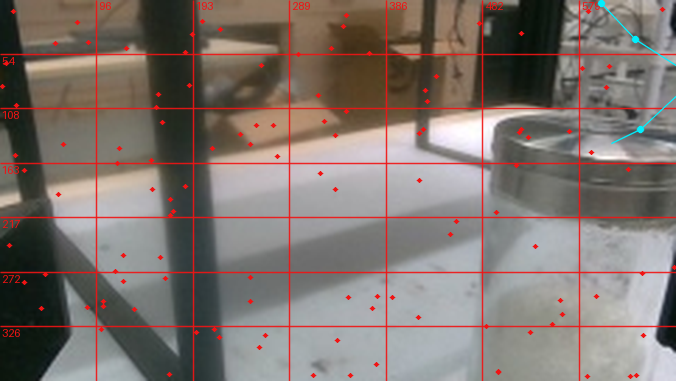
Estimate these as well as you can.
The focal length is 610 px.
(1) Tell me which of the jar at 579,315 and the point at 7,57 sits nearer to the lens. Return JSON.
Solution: {"result": "jar at 579,315"}
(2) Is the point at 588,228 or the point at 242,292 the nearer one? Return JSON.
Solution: {"result": "point at 588,228"}
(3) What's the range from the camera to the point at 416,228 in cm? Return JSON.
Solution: {"result_cm": 35.7}
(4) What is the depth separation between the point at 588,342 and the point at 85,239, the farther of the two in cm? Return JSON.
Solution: {"result_cm": 17.6}
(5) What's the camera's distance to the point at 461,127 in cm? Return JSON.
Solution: {"result_cm": 59.9}
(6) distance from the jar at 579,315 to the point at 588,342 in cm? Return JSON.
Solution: {"result_cm": 0.8}
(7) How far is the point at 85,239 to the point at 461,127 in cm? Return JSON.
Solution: {"result_cm": 38.5}
